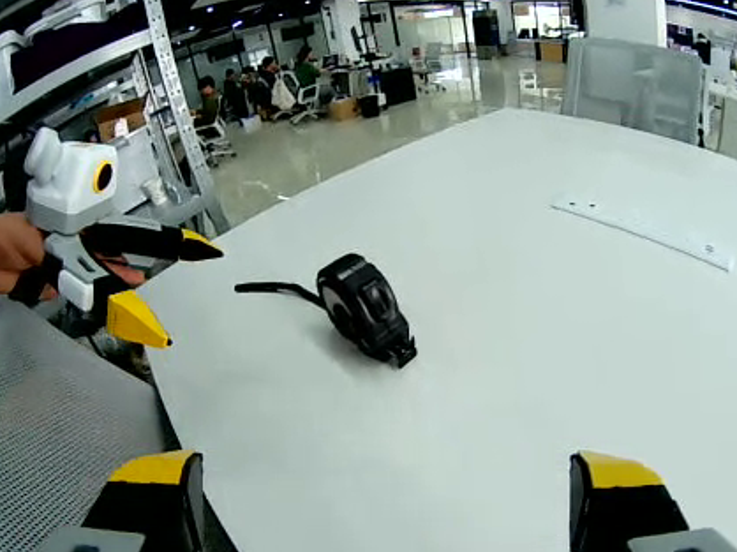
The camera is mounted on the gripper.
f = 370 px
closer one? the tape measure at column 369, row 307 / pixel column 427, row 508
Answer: Pixel column 427, row 508.
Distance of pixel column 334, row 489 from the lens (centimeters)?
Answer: 25.0 cm.
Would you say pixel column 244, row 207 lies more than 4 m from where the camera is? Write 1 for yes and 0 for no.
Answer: 0
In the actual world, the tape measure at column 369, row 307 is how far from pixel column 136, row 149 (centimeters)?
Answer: 119.2 cm.
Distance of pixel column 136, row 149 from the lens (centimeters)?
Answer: 107.0 cm.
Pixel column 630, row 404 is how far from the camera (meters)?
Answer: 0.242 m.
